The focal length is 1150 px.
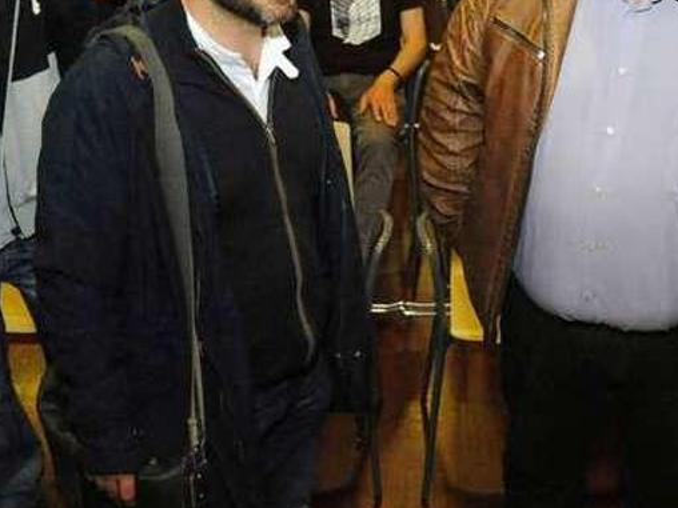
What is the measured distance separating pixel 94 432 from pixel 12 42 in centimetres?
90

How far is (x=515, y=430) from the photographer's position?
252 cm

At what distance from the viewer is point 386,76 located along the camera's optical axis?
4.30m

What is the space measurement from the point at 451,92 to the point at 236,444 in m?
0.86

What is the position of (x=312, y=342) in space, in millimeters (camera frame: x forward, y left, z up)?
(2169, 49, -165)

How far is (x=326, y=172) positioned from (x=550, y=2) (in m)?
0.53

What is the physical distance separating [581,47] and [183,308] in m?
0.90

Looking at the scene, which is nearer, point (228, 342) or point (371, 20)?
point (228, 342)

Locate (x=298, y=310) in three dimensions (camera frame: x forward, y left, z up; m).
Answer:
(2.12, 0.07, -0.10)

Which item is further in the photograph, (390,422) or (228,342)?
(390,422)

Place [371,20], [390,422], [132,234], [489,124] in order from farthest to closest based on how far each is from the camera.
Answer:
[371,20] → [390,422] → [489,124] → [132,234]

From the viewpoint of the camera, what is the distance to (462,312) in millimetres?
3075

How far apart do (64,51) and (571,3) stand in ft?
3.64

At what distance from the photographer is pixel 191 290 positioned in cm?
193

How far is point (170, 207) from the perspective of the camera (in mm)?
1890

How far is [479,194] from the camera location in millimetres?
2349

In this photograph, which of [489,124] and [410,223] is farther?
[410,223]

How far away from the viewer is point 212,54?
200 centimetres

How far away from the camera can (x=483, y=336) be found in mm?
2749

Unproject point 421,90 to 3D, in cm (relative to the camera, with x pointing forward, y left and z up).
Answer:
(391, -28, 56)

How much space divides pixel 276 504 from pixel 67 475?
43cm

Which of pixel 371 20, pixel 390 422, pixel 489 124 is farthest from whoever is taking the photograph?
pixel 371 20

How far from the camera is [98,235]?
1.89 m
